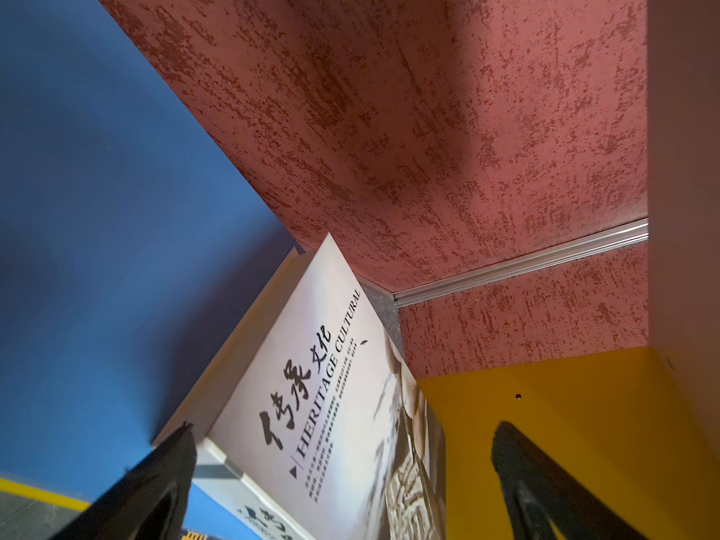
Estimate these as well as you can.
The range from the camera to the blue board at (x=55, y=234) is one hundred twenty-five millimetres.
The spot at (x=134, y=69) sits one hundred seventy-nine millimetres from the camera.
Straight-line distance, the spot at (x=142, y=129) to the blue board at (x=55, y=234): eighty millimetres.
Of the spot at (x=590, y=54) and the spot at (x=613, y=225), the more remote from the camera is the spot at (x=613, y=225).
